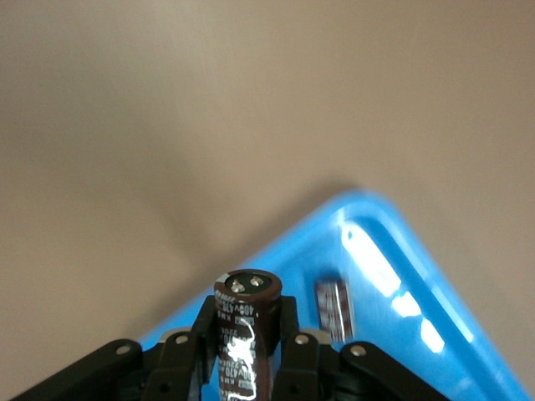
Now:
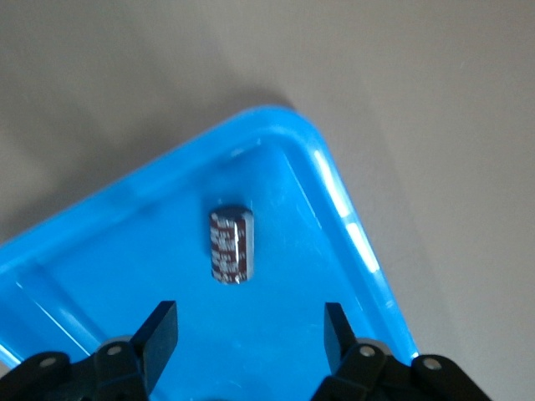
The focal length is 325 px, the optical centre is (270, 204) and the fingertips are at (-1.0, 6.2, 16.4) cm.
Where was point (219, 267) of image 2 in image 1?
[329, 328]
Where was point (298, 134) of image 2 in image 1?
[377, 209]
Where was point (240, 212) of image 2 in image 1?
[339, 279]
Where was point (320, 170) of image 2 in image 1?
[399, 238]
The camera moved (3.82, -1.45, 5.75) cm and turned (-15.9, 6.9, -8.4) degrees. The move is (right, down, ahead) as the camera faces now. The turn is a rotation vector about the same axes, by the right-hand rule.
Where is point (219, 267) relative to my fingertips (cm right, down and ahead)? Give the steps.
Same point in image 1: (329, 328)
Lens distortion: small
With the camera's turn undone = (329, 328) rotated by (15.9, -6.9, 8.4) degrees = (276, 236)
Disparity in x = 276 - 219 = 57 px
Pixels from centre = 276 - 270 = 6 px
Depth = (focal length · move right - pixels from centre · move ahead) / disparity = (325 · 3.82 - 6 · 5.75) / 57 = (1241.5 - 34.5) / 57 = 1207 / 57 = 21.2 cm
Right of the camera = (x - centre x) · depth / focal length = (219 - 270) · 21.2 / 325 = -3.3 cm
Down from the camera = (y - centre y) · depth / focal length = (267 - 204) · 21.2 / 325 = 4.1 cm
Offset = (right, down, depth) - fingertips = (-3.3, 4.1, 21.2) - (-1.0, 6.2, 16.4) = (-2.3, -2.1, 4.8) cm
Would closing now pinch that exact spot? no
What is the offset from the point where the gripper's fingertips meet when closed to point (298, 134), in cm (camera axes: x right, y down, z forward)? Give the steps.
Same point in image 1: (377, 209)
Lens distortion: small
With the camera's turn undone = (377, 209) rotated by (15.9, -6.9, 8.4) degrees = (342, 131)
Disparity in x = 342 - 298 = 44 px
Pixels from centre = 342 - 270 = 72 px
Depth = (focal length · move right - pixels from centre · move ahead) / disparity = (325 · 3.82 - 72 · 5.75) / 44 = (1241.5 - 414) / 44 = 827.5 / 44 = 18.8 cm
Right of the camera = (x - centre x) · depth / focal length = (298 - 270) · 18.8 / 325 = 1.6 cm
Down from the camera = (y - centre y) · depth / focal length = (134 - 204) · 18.8 / 325 = -4.0 cm
Offset = (right, down, depth) - fingertips = (1.6, -4.0, 18.8) - (-1.0, 6.2, 16.4) = (2.6, -10.2, 2.4) cm
Would closing now pinch that exact spot? no
